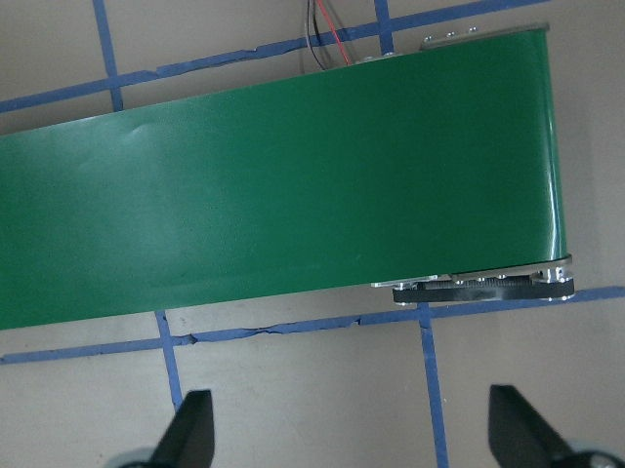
Estimate the camera's range to the point at (421, 171). Answer in centimeters. No need to be exact. Write numbers in words.

thirty-one centimetres

Tell me which of the point at (292, 337) and the point at (386, 105) sits nearer to the lens.

the point at (386, 105)

Estimate how far from the lens the point at (453, 33) is. Answer in centimeters. No need to be exact. Write numbers in words.

thirty-six centimetres

Find the distance between the point at (453, 33) and the point at (77, 159). Answer in centimeters. No need to be exact. Write numbers in words.

thirty centimetres

How far is the point at (426, 289) from me, looking through this camera? Answer in centimeters. No need to be exact. Write numbers in words.

thirty-four centimetres

How far does the camera sit from the point at (251, 302)? Answer in centimeters. No need to be exact. Write numbers in words.

forty-one centimetres

